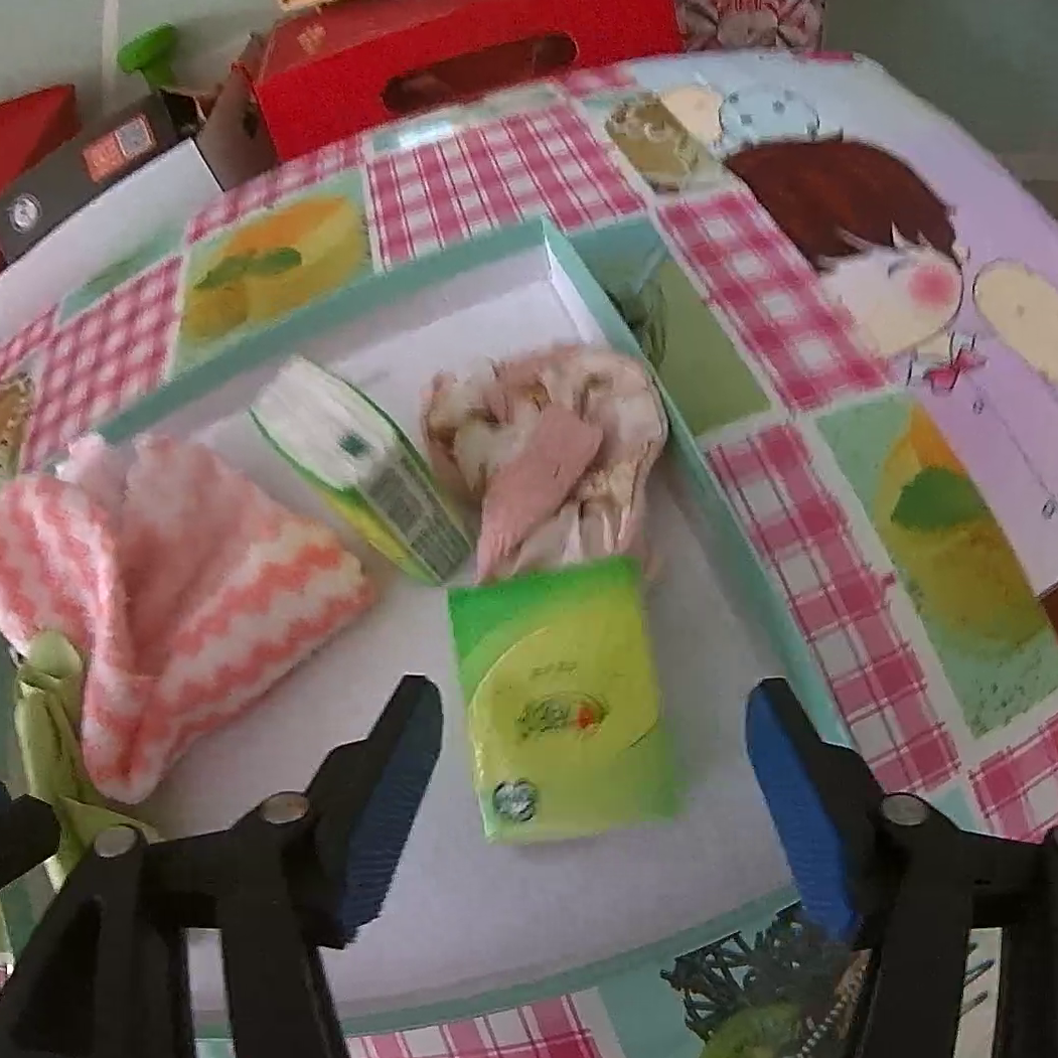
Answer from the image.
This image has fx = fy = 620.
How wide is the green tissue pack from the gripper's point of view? Roughly 4.5 centimetres
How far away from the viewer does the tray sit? Roughly 14.1 centimetres
